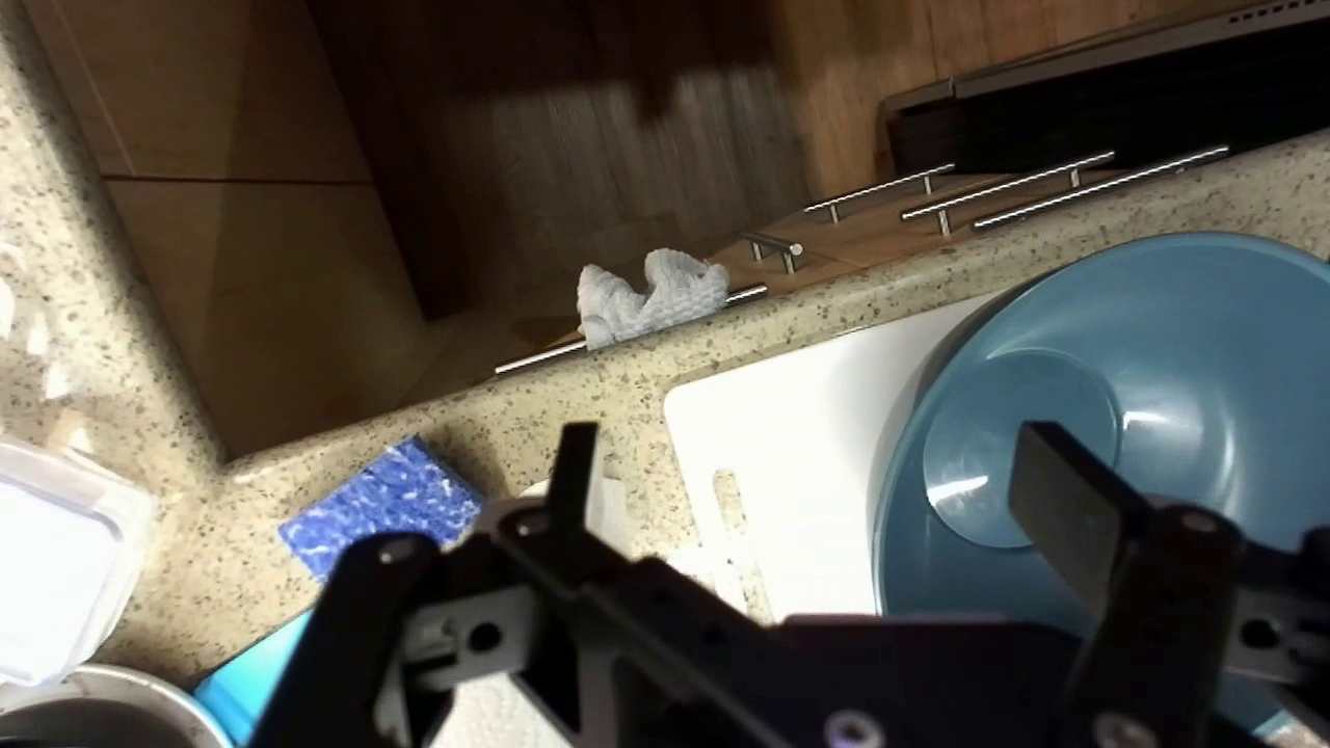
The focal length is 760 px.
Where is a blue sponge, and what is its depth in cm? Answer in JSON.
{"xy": [403, 497], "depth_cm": 44.1}
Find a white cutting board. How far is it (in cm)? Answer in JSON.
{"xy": [792, 422], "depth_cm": 48.0}
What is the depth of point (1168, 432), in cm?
48.8
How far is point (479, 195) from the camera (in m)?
1.209
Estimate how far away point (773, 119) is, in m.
1.253
